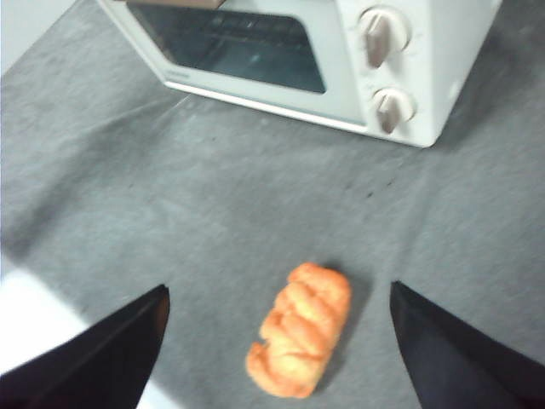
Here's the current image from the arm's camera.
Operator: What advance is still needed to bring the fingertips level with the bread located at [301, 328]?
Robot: 5.5 inches
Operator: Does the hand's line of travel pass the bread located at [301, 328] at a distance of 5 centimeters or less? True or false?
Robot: False
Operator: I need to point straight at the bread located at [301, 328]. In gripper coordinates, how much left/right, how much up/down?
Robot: Right 0.7 inches, down 5.0 inches
